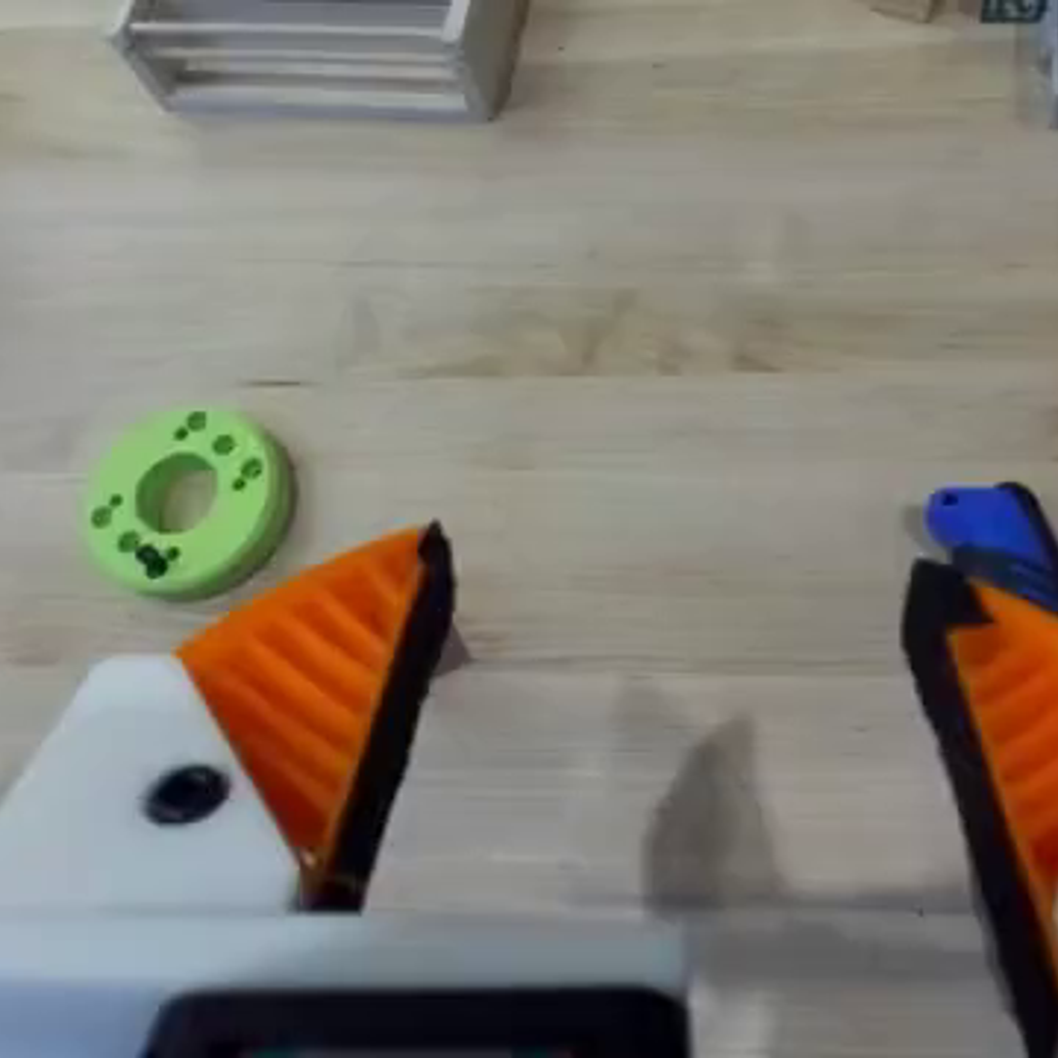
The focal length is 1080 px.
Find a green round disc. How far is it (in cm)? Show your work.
Location: (171, 562)
Endpoints: (86, 504), (292, 504)
Span in pixels = 292 - 86 = 206 px
Physical span: about 9.1 cm
Depth = focal length * physical span / span in pixels = 1080 * 9.1 / 206 = 47.7 cm
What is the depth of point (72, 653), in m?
0.470
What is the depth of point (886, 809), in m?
0.410
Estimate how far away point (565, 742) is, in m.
0.433
